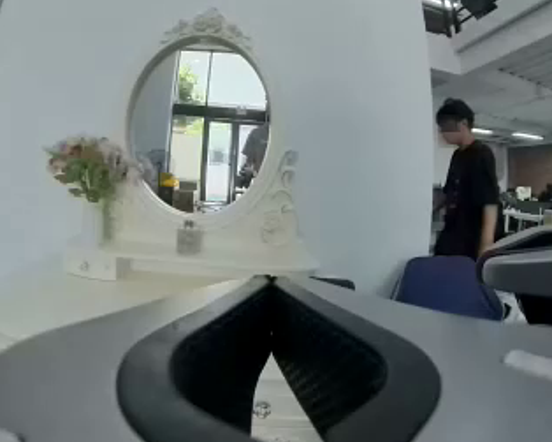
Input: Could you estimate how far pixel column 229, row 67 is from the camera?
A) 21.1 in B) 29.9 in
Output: B)
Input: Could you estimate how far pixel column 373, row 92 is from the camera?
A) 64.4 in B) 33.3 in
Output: B)
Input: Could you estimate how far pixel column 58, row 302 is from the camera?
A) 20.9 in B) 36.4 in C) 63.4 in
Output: A)
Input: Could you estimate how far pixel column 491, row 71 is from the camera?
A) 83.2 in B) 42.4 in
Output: A)
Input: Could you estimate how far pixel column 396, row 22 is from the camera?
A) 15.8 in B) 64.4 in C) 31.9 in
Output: C)
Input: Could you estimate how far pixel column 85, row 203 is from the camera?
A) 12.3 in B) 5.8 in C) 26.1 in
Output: C)
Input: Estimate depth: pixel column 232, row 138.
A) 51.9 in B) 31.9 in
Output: B)
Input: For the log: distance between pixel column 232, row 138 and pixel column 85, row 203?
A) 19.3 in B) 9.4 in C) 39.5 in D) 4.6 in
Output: A)
